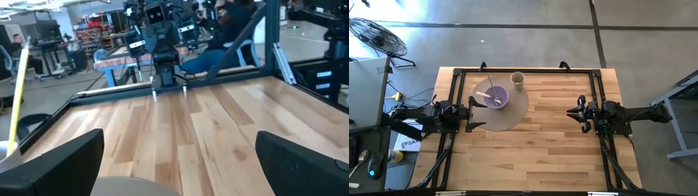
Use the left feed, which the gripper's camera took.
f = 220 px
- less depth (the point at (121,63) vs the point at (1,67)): point at (121,63)
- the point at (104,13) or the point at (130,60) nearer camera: point at (130,60)
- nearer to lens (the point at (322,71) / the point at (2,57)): point at (322,71)
